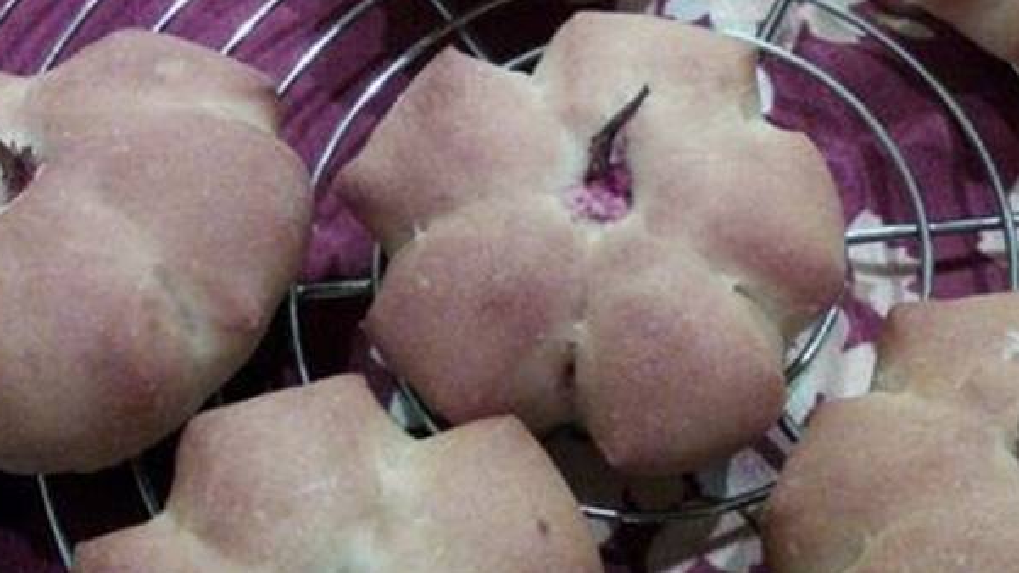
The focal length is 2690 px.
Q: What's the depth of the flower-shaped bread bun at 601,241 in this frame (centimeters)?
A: The camera is 44.9 centimeters from the flower-shaped bread bun at 601,241.
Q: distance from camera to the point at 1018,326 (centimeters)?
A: It's 44.6 centimeters away.
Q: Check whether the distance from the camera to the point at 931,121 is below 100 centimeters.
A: Yes
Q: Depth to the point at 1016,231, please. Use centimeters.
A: Maybe 48.6 centimeters.
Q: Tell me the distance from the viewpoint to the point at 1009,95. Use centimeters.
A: The depth is 50.3 centimeters.
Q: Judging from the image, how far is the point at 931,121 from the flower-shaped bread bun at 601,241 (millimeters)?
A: It's about 83 millimeters.
